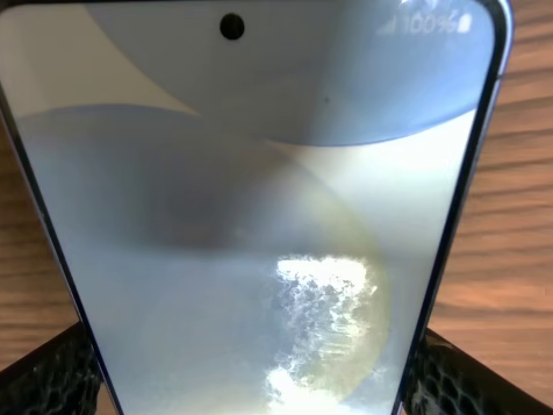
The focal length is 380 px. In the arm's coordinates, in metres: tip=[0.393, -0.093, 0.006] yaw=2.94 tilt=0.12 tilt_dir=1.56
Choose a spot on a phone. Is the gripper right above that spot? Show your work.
Phone: at (248, 133)
Going straight down, the gripper lands at: (256, 343)
Gap right in the picture ≈ -0.001 m
Gap up in the picture ≈ 0.057 m
Picture right, in the arm's axes = (cos(yaw), sin(yaw)) = (cos(2.94), sin(2.94)) = (-0.980, 0.200)
Picture up, in the arm's axes = (-sin(yaw), cos(yaw)) = (-0.200, -0.980)
Move = gap right × picture right + gap up × picture up = -0.001 × (-0.980, 0.200) + 0.057 × (-0.200, -0.980) = (-0.010, -0.056) m
New position = tip + move = (0.393, -0.093) + (-0.010, -0.056) = (0.383, -0.149) m
Distance to move = √((-0.010)² + (-0.056)²) = 0.057 m
Lined up (within 0.02 m)? 0.057 ≥ 0.02, so no
